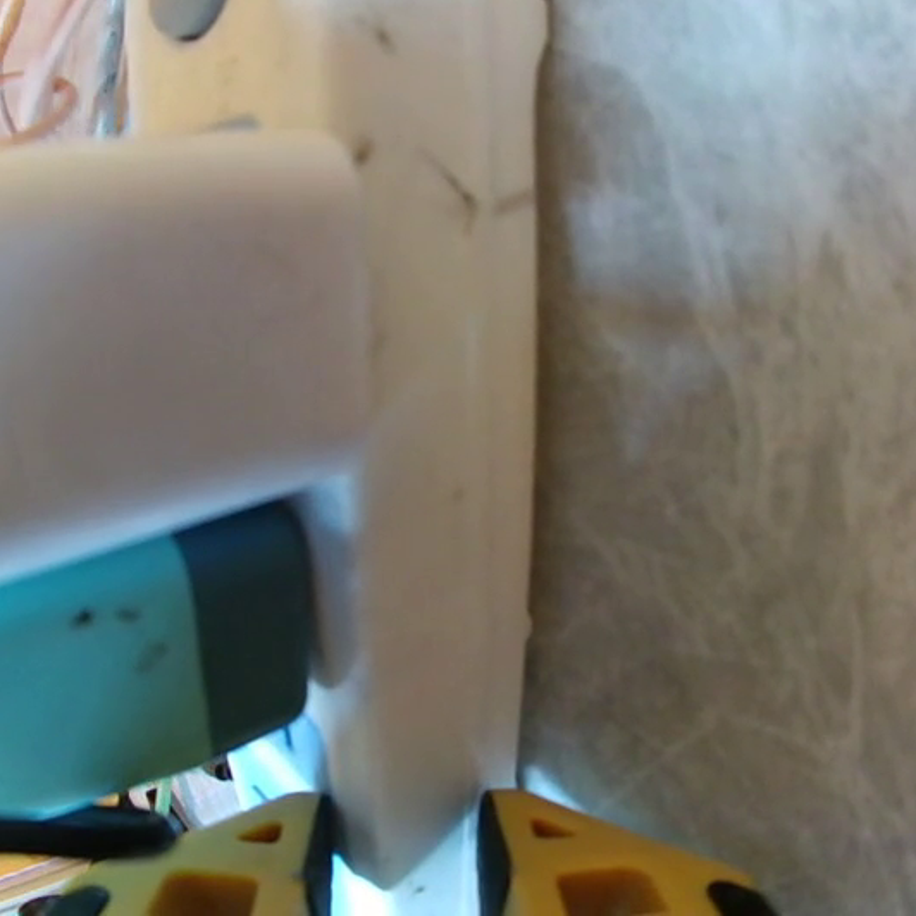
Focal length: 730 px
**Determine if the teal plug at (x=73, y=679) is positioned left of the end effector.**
Yes

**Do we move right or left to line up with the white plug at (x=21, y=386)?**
left

